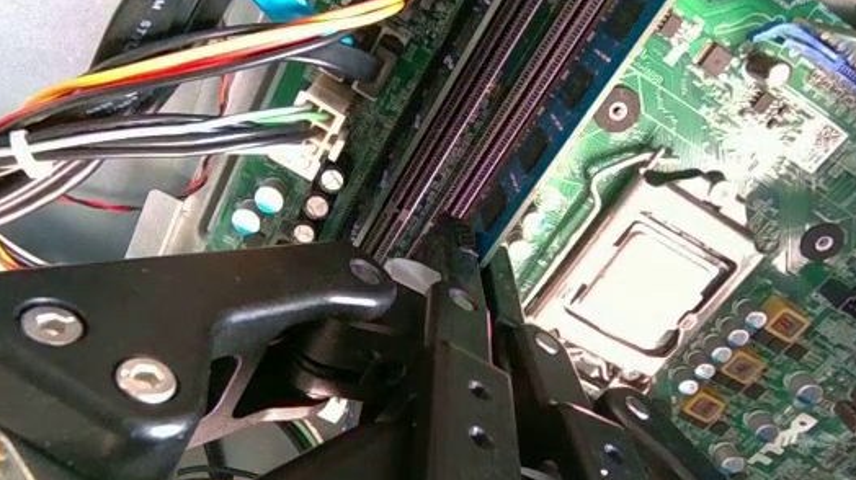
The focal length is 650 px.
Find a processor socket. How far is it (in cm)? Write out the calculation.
Position in the image: (639, 284)
Edge pixels: (582, 347), (710, 205)
Span in pixels = √((710 − 582)² + (347 − 205)²) = 191 px
Physical span ≈ 5.5 cm
Distance = focal length × physical span / span in pixels = 650 × 5.5 / 191 = 18.7 cm
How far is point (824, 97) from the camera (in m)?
0.165
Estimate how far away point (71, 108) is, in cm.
12.1
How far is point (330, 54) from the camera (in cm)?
12.7
